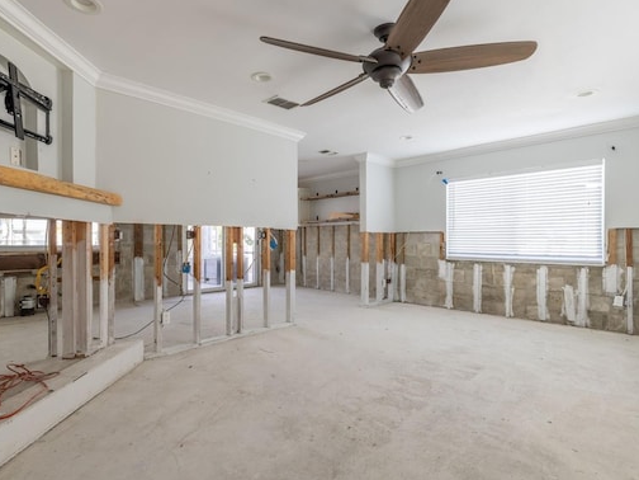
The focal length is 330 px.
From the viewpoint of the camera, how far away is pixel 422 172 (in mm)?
6286

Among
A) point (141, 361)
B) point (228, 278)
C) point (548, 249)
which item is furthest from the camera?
point (548, 249)

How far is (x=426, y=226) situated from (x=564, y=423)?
13.9 ft

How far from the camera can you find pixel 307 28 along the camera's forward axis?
2.38 meters

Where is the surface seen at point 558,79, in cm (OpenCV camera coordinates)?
(220, -149, 328)

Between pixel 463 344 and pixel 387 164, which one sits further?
pixel 387 164

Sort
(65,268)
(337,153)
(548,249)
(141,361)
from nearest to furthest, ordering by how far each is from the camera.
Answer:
(65,268) → (141,361) → (548,249) → (337,153)

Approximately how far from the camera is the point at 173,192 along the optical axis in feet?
11.2

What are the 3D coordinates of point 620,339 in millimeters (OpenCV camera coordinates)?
(3574, 1196, 4211)

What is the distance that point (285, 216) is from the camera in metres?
4.53

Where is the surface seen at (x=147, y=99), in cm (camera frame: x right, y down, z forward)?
(-170, -138, 319)

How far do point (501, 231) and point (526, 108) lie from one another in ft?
6.70

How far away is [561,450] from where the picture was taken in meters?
1.93

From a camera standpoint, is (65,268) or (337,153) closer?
(65,268)

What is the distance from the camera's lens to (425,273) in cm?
622

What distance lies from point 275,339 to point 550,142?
185 inches

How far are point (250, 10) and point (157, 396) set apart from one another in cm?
276

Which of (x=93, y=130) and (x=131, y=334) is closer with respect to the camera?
(x=93, y=130)

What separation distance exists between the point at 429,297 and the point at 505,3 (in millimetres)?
4798

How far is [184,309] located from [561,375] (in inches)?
198

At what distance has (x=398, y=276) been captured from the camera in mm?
6581

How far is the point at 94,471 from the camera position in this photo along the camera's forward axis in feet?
5.15

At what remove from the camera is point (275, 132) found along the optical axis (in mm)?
4368
